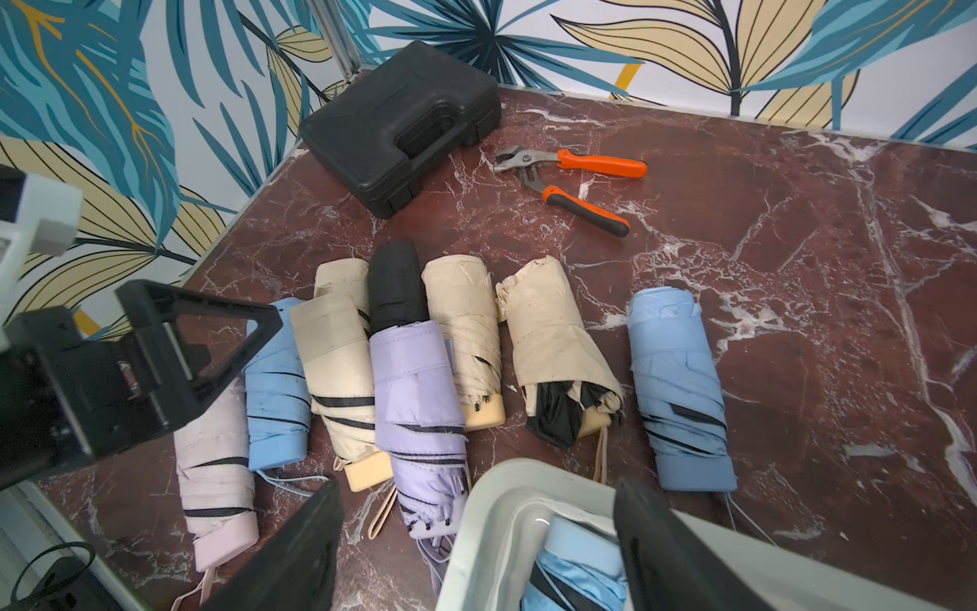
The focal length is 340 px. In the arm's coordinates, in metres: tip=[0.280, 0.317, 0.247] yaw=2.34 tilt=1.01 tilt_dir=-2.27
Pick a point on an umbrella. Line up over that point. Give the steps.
Umbrella: pixel (677, 380)
Going straight down, the gripper lands at: (510, 507)
Error right in the picture: about 0.132 m
Error up in the picture: about 0.088 m
Picture right, in the arm's axes = (cos(yaw), sin(yaw)) = (cos(2.34), sin(2.34)) = (-0.696, 0.718)
Picture up, in the arm's axes = (-sin(yaw), cos(yaw)) = (-0.718, -0.696)
Move = error right * picture right + error up * picture up = 0.132 * (-0.696, 0.718) + 0.088 * (-0.718, -0.696) = (-0.155, 0.034) m
Target = tip + move = (0.280, 0.317) + (-0.155, 0.034) = (0.125, 0.351) m
Length of the move = sqrt((-0.155)^2 + 0.034^2) = 0.159 m
Already lined up (within 0.02 m)? 0.159 >= 0.02, so no
